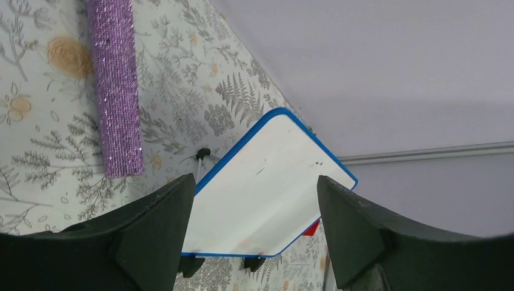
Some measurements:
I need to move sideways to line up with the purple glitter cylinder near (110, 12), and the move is 0.14 meters left.
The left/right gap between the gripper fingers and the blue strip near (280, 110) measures 0.02 meters right.
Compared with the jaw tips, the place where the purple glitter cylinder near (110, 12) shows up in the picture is higher.
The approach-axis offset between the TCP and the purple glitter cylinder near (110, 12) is 0.18 meters.
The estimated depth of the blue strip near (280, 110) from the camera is 0.24 meters.
